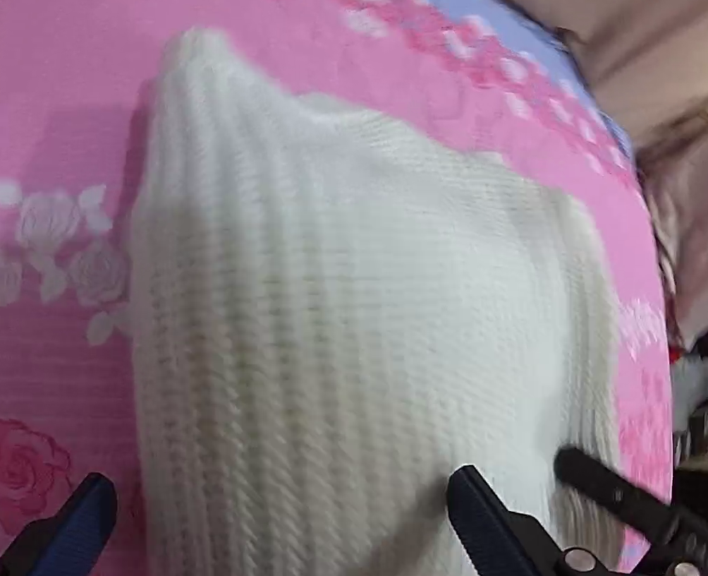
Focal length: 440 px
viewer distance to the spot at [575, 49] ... 0.526 m.
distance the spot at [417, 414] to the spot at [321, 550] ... 0.043 m.
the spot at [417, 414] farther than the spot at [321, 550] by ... 0.022 m.
